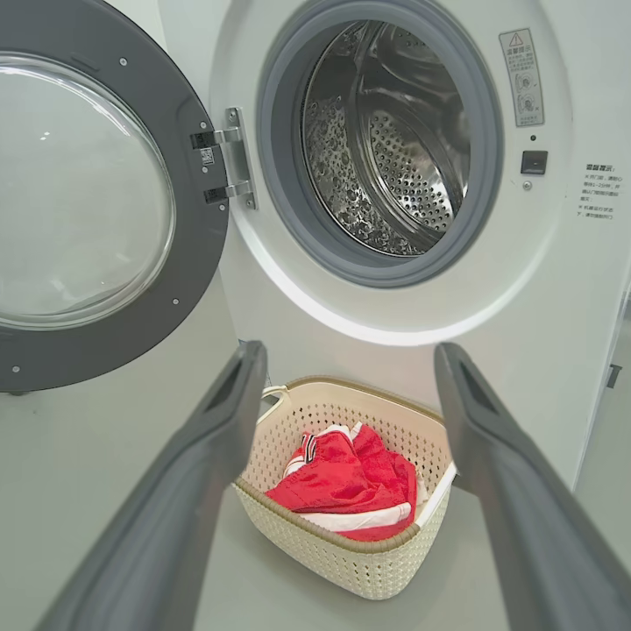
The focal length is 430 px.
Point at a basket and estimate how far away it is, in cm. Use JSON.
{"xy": [371, 568], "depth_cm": 46.8}
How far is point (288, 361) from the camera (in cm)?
75.5
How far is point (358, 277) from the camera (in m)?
0.59
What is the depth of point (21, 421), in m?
0.93
